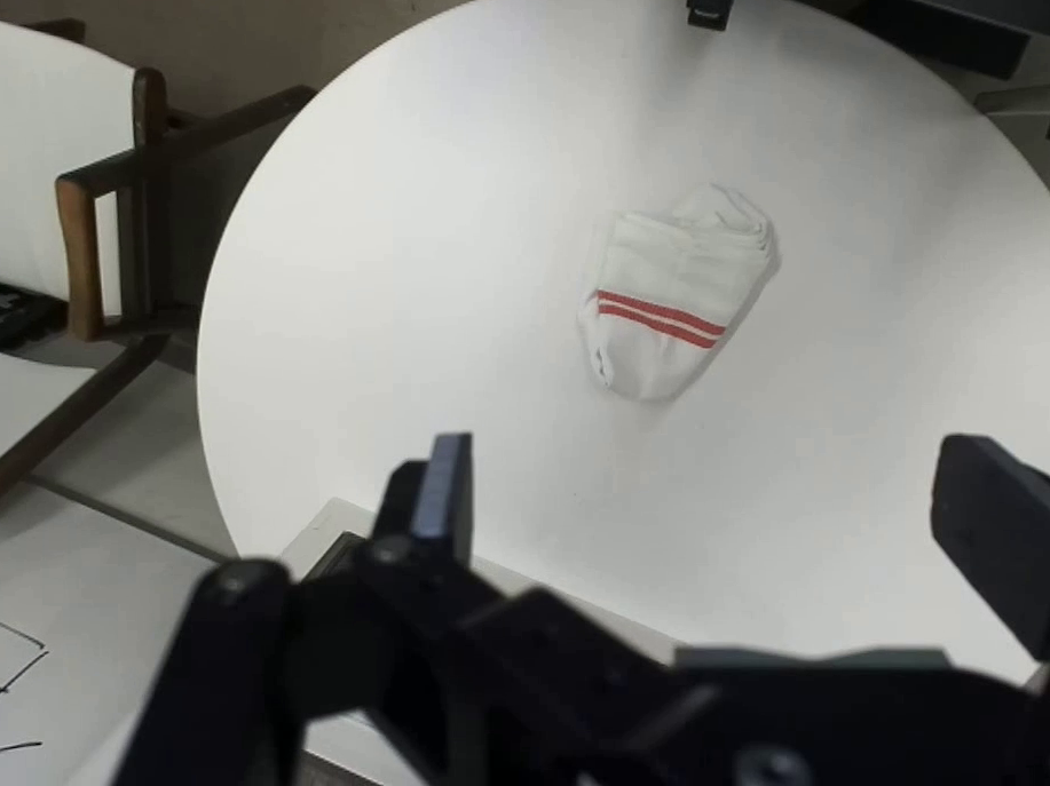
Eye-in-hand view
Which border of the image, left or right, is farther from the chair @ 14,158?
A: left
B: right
B
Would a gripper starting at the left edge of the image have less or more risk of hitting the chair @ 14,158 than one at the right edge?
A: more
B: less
A
